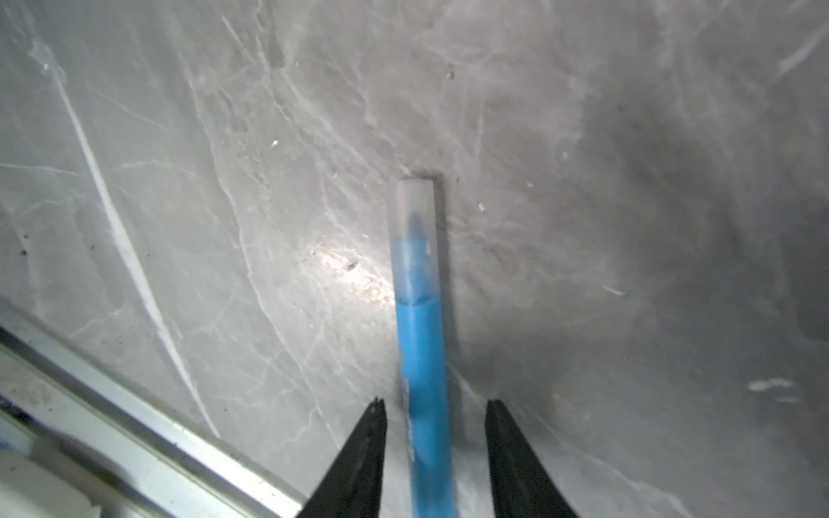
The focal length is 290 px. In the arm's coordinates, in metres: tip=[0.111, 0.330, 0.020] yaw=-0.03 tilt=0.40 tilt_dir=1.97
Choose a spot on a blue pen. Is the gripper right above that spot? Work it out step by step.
Blue pen: at (421, 311)
Where the gripper would land: (430, 415)
Error right in the image ≈ -0.002 m
Error up in the image ≈ 0.033 m
Image right, in the arm's axes = (cos(yaw), sin(yaw)) = (cos(-0.03), sin(-0.03)) = (1.000, -0.030)
Image up, in the arm's axes = (-sin(yaw), cos(yaw)) = (0.030, 1.000)
Move = error right × image right + error up × image up = -0.002 × (1.000, -0.030) + 0.033 × (0.030, 1.000) = (-0.001, 0.033) m
Goal = tip + move = (0.111, 0.330) + (-0.001, 0.033) = (0.110, 0.363) m
Distance to move = √((-0.001)² + 0.033²) = 0.033 m
Lined up (within 0.02 m)? 0.033 ≥ 0.02, so no
